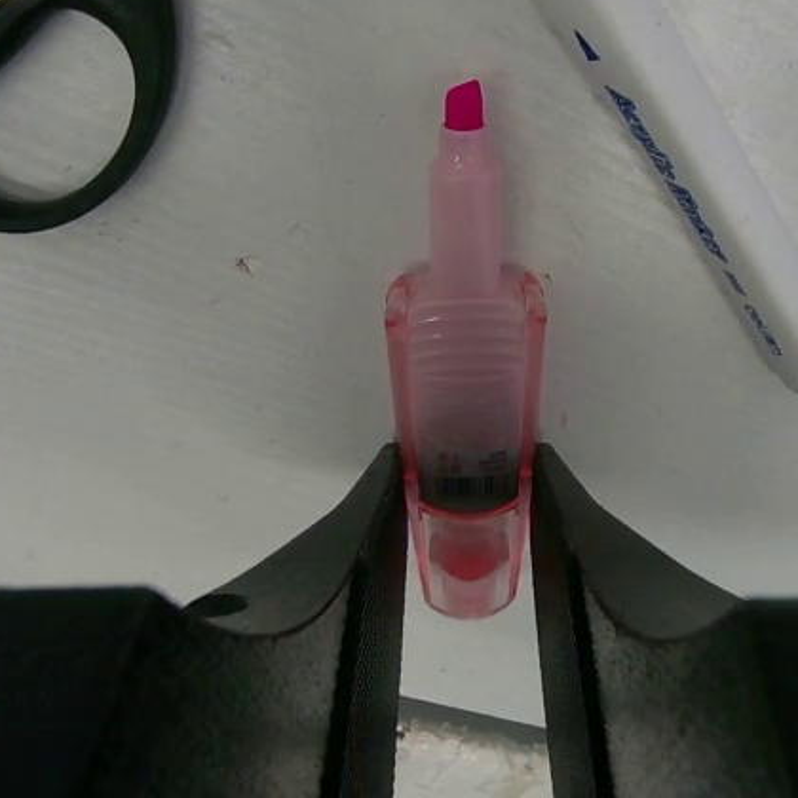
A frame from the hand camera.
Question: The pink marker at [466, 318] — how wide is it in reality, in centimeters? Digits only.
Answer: 2.6

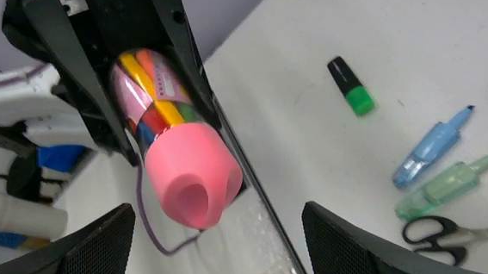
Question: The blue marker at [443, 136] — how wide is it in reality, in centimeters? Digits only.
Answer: 2.6

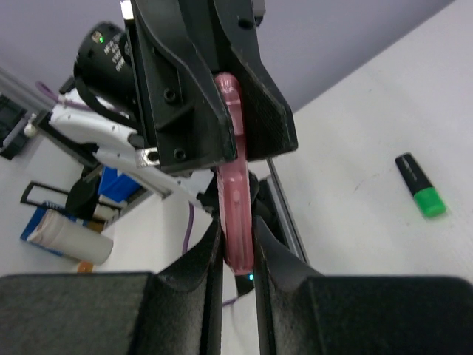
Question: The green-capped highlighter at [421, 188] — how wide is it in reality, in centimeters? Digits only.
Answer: 2.7

